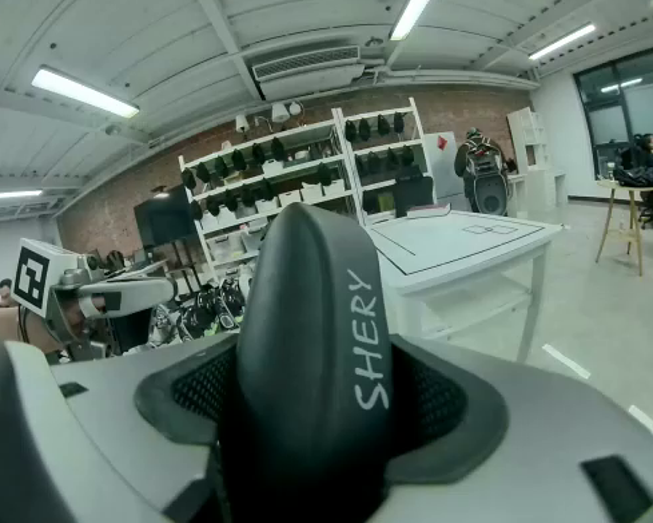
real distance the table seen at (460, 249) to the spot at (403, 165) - 6.7 feet
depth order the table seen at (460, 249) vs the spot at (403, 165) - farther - the spot at (403, 165)
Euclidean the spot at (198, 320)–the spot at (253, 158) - 6.3 feet
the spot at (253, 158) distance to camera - 7.2 feet
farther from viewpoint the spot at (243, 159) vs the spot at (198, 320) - the spot at (243, 159)
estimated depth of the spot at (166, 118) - 6.8 feet
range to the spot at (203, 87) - 5.8 feet
